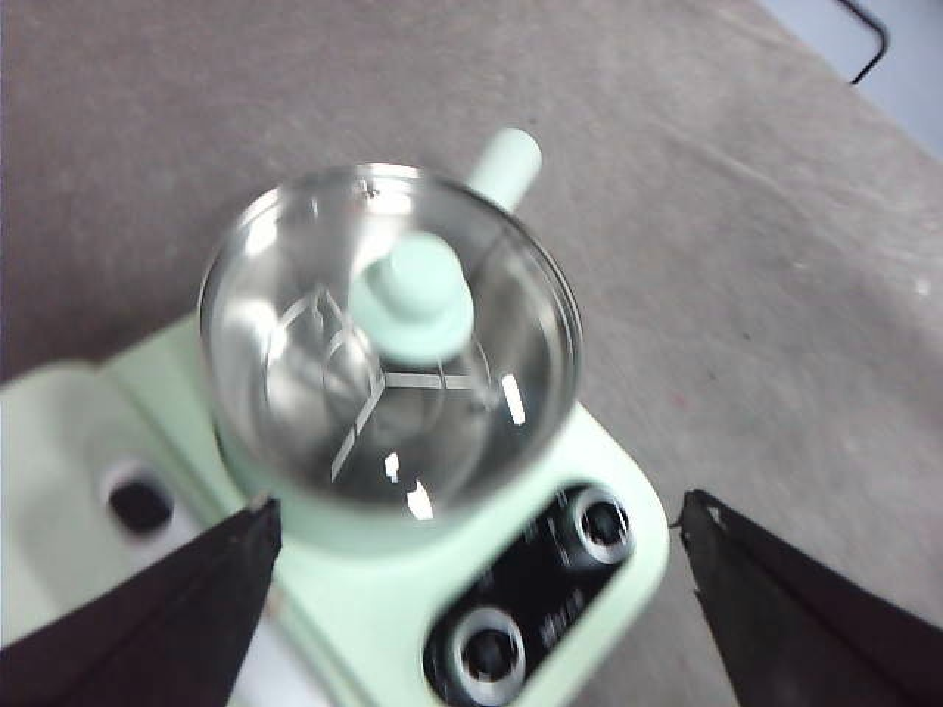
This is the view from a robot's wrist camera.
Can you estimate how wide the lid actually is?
43 mm
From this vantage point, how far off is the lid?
249 mm
